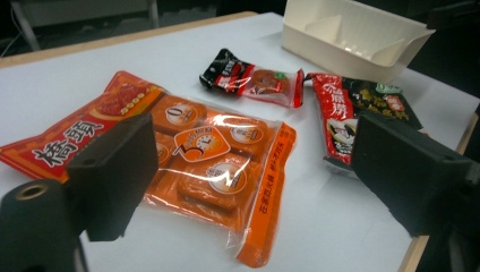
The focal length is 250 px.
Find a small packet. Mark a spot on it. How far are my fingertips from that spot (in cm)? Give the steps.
Where the fingertips would meet: pixel (250, 125), depth: about 10.8 cm
Small packet: pixel (233, 76), depth: about 38.6 cm
Forward = object depth - fingertip depth = 38.6 - 10.8 = 27.8 cm
Right of the fingertips: about -1.5 cm
Down from the fingertips: about -8.9 cm
Distance = sqrt(forward^2 + right^2 + down^2) = sqrt(27.8^2 + (-1.5)^2 + (-8.9)^2) = 29.2 cm
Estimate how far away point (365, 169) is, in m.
0.09
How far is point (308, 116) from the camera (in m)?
0.35
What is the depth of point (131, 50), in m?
0.43
